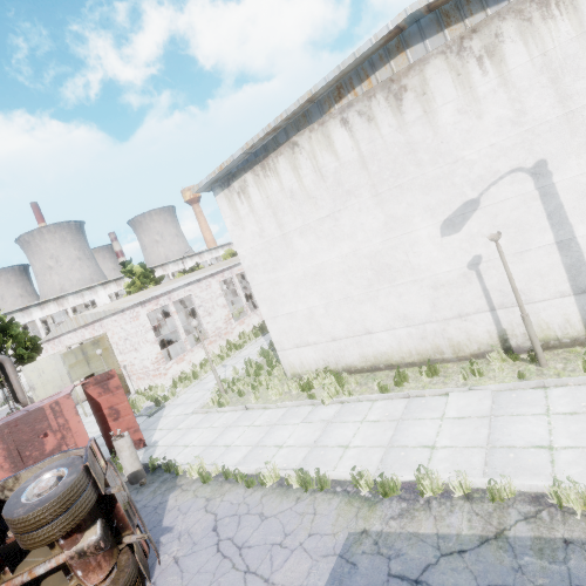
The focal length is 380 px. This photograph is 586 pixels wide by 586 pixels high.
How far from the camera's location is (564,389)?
825 cm

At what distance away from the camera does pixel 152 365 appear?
69.1 ft

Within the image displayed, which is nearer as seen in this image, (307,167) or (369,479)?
(369,479)

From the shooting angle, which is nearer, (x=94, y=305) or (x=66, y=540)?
(x=66, y=540)

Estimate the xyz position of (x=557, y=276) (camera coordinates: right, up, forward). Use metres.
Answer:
(6.28, 0.46, 9.29)

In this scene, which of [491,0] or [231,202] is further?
[231,202]

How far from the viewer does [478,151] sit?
919cm

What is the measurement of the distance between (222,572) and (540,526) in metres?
5.13

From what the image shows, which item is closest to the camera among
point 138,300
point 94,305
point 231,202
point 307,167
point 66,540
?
point 66,540

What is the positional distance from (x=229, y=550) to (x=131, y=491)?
5067mm

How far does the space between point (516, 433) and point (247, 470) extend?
5.97 meters

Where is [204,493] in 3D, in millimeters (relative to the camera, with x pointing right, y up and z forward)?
(-2201, -4868, 9536)

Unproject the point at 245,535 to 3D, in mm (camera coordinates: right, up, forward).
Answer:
(-947, -4632, 7639)

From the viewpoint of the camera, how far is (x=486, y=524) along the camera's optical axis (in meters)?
5.98

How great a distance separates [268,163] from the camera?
39.7 ft

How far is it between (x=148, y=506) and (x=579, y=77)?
46.4 feet

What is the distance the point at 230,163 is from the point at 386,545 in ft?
35.4

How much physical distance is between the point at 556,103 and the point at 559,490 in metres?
7.61

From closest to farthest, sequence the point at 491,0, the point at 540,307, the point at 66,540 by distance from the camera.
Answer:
1. the point at 66,540
2. the point at 491,0
3. the point at 540,307

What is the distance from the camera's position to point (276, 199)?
489 inches

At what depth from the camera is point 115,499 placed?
23.9 feet

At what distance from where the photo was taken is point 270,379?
15626 mm

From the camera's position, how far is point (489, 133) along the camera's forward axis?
895 cm
